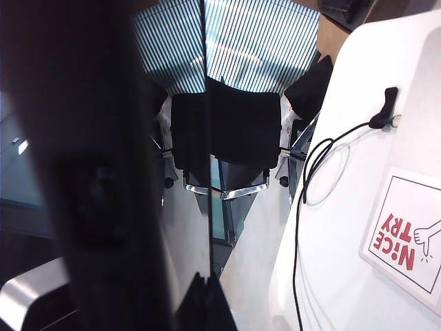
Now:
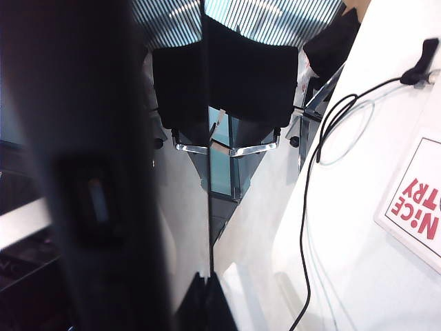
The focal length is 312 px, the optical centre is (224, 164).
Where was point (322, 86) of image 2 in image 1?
[305, 127]
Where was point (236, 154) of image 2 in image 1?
[228, 197]
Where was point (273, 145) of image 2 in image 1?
[264, 186]
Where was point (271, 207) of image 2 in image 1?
[266, 248]
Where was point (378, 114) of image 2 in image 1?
[353, 155]
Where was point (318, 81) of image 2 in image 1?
[301, 123]
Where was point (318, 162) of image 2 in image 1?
[304, 203]
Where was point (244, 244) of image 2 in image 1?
[241, 290]
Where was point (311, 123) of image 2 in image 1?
[298, 163]
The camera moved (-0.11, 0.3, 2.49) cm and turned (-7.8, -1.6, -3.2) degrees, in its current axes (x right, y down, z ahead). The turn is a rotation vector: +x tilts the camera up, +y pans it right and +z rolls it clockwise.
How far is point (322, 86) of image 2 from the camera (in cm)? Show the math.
Same point in image 1: (305, 127)
Lens distortion: small
Without the rotation = (305, 127) rotated by (7.8, 1.6, 3.2) degrees = (320, 88)
Parallax in x = 320 - 322 = -2 px, too small to triangulate
Depth ≈ 186.3 cm
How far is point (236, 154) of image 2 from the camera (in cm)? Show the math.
Same point in image 1: (228, 197)
Lens distortion: small
Without the rotation = (228, 197) rotated by (7.8, 1.6, 3.2) degrees = (236, 155)
Parallax in y = 155 - 154 = 1 px, too small to triangulate
Depth ≈ 173.6 cm
